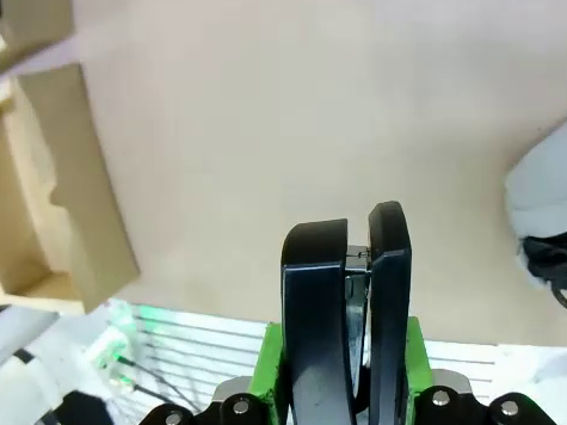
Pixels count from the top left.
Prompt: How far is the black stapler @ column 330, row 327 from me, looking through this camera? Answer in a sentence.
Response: I'd say 111 millimetres.

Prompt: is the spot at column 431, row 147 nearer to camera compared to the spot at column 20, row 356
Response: yes

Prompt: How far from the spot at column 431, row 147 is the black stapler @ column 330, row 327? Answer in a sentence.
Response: I get 214 millimetres.

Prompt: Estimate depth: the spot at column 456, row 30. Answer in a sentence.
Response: The depth is 254 millimetres.

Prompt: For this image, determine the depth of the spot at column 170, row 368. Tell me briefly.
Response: 741 millimetres.

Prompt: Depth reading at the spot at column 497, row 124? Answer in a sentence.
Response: I'd say 264 millimetres.

